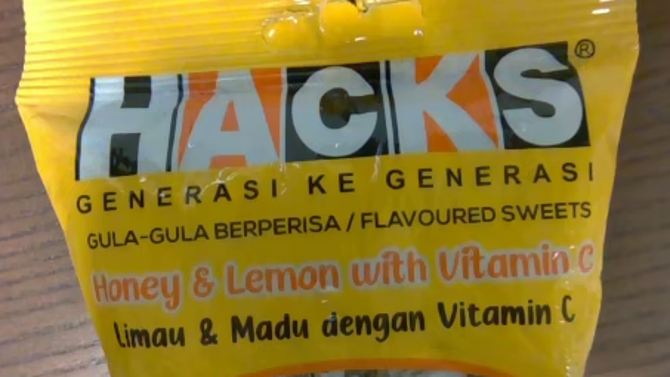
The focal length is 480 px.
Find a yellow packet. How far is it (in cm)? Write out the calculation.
Location: (326, 161)
Opposite edges: (73, 259), (601, 259)
Size in the image = 601 - 73 = 528 px
Physical size: about 9.0 cm
Depth = focal length * physical size / size in the image = 480 * 9.0 / 528 = 8.2 cm
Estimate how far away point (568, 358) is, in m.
0.080
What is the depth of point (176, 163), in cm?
8.0
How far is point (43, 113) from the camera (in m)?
0.087
